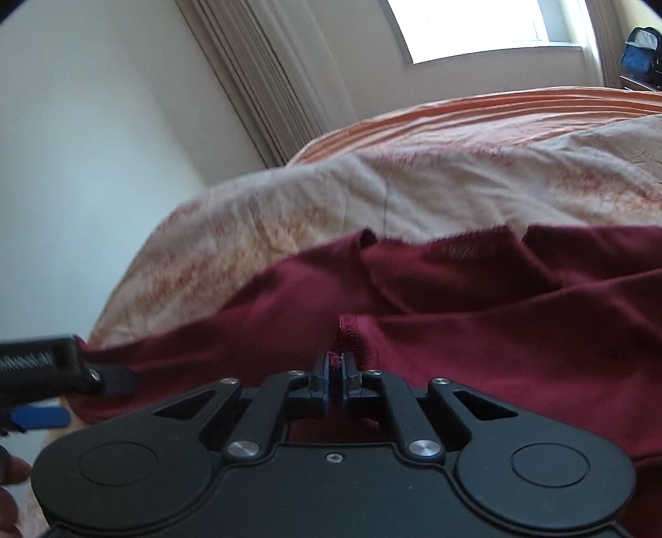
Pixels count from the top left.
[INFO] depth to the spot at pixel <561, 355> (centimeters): 14.3
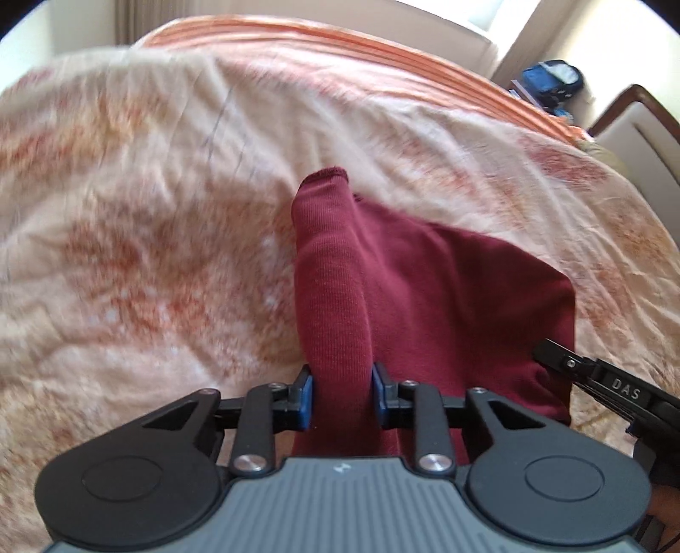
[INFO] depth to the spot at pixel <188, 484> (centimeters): 4.9
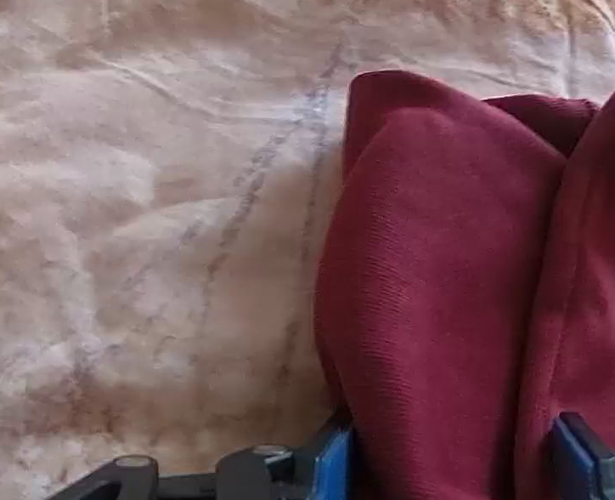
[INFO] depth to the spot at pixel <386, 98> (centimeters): 17.9
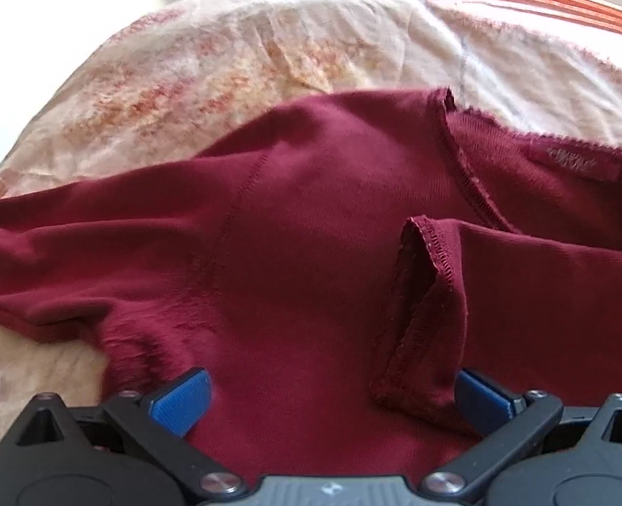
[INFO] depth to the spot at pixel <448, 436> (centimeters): 13.9
